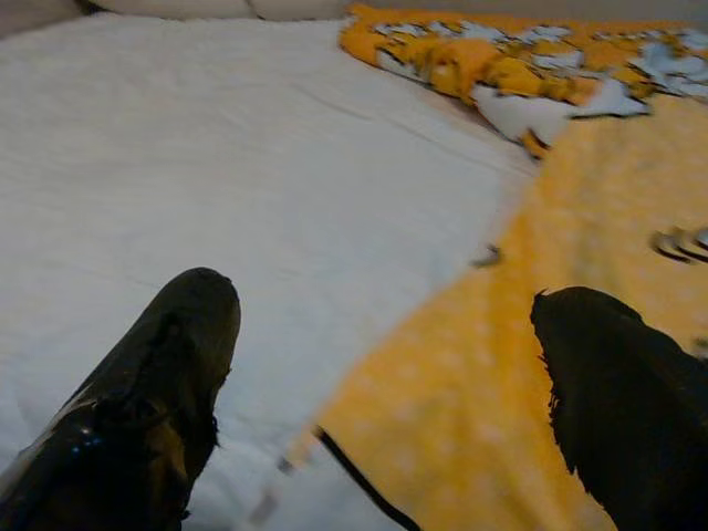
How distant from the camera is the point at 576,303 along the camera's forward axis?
9.1 cm

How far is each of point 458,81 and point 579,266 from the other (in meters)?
0.416

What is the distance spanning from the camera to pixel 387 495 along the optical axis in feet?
0.831

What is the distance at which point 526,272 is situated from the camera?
33.2 centimetres

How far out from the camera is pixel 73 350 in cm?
32.3

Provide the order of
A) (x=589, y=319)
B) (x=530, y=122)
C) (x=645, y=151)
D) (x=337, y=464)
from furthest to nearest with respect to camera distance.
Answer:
1. (x=530, y=122)
2. (x=645, y=151)
3. (x=337, y=464)
4. (x=589, y=319)

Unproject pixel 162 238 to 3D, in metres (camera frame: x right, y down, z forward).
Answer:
(-0.173, -0.021, 0.415)

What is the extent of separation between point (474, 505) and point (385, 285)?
16.9cm

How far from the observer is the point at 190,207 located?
0.456m

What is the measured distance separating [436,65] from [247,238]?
1.521 feet

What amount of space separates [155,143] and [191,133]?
0.162 feet

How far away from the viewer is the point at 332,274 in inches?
14.78

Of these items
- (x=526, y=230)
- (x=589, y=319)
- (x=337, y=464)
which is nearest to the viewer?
(x=589, y=319)

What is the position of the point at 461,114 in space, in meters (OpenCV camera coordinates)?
(0.162, -0.213, 0.649)

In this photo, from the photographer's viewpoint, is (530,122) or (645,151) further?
(530,122)

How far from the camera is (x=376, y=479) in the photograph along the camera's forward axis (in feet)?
0.839

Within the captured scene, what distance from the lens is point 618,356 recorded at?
74 mm

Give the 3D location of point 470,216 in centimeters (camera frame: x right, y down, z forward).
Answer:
(11.9, -4.4, 44.1)

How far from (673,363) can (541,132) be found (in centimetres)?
50.5

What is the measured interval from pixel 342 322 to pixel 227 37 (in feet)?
2.972

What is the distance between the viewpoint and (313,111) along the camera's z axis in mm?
663

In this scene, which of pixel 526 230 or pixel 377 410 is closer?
pixel 377 410

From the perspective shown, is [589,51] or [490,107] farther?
[589,51]
